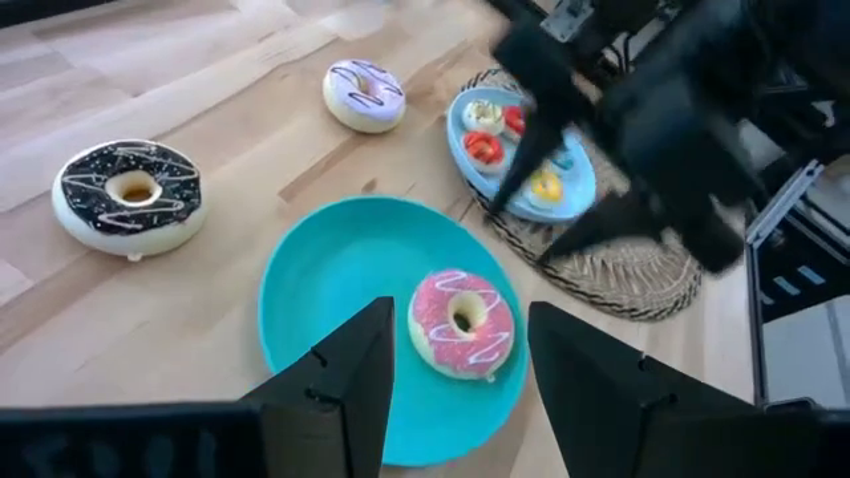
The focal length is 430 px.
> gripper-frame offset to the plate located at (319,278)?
Left by 8.7 cm, down by 6.8 cm, forward by 17.8 cm.
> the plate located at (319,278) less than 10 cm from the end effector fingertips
No.
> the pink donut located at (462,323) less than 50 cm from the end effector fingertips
Yes.
